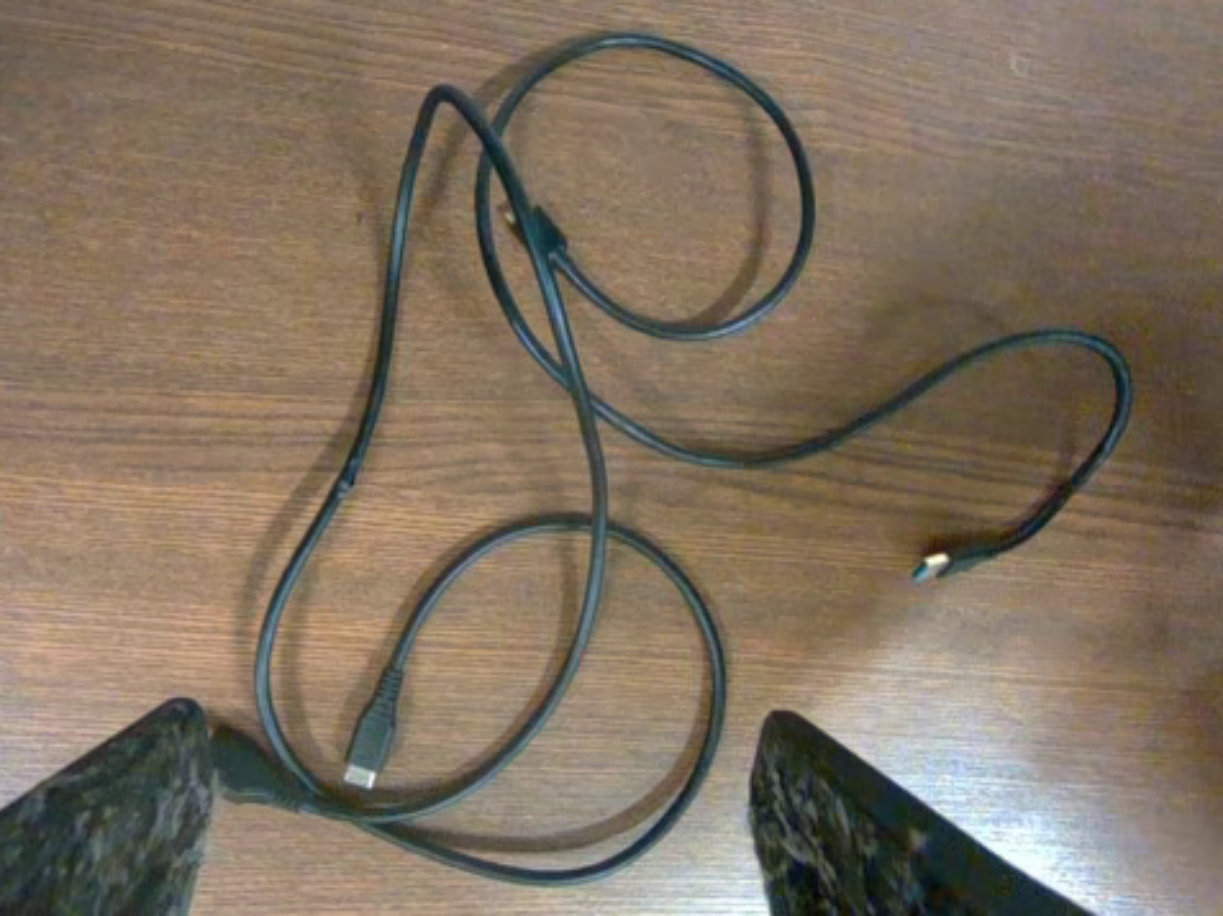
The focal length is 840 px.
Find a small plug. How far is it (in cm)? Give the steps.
Pixel: (375, 727)
Edges: (357, 787), (395, 670)
Span in pixels = sqrt((395 - 357)^2 + (787 - 670)^2) = 123 px
Physical span ≈ 4.6 cm
Distance = focal length * physical span / span in pixels = 840 * 4.6 / 123 = 31.4 cm
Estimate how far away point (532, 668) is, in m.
0.340
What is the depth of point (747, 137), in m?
0.380
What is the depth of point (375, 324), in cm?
34.8
